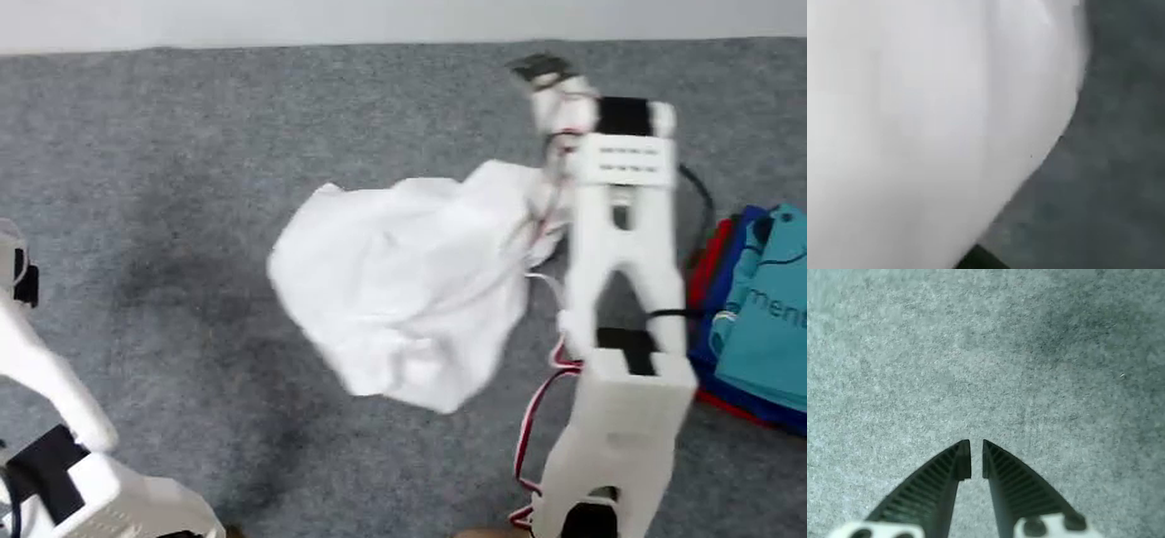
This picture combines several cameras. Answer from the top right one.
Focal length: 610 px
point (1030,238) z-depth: 0.209 meters
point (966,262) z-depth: 0.118 meters
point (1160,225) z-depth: 0.215 meters
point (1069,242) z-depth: 0.212 meters
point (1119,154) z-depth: 0.206 meters
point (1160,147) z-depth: 0.207 meters
